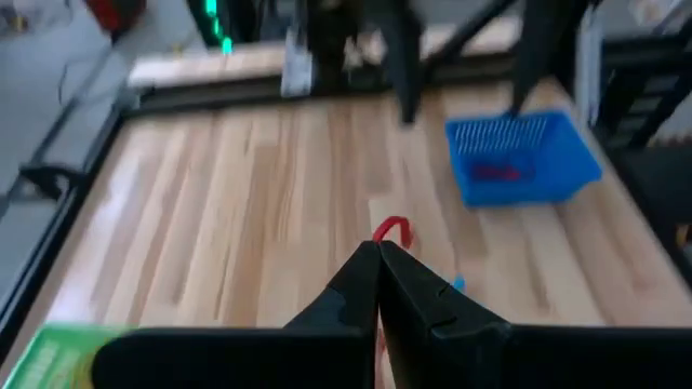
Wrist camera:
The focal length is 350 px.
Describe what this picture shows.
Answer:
A blurry view from a gripper over a striped wooden tabletop, with a blue basket holding something red, a curved red object by the gripper's tips, and a green item at the lower left.
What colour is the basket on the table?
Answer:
Blue
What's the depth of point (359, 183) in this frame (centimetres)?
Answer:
48.1 centimeters
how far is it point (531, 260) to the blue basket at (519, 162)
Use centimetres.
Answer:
14.8 centimeters
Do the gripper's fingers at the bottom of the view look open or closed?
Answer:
The fingers look closed or nearly closed, with their tips together.
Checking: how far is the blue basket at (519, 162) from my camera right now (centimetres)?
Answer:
47.4 centimeters
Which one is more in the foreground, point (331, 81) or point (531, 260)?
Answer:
point (531, 260)
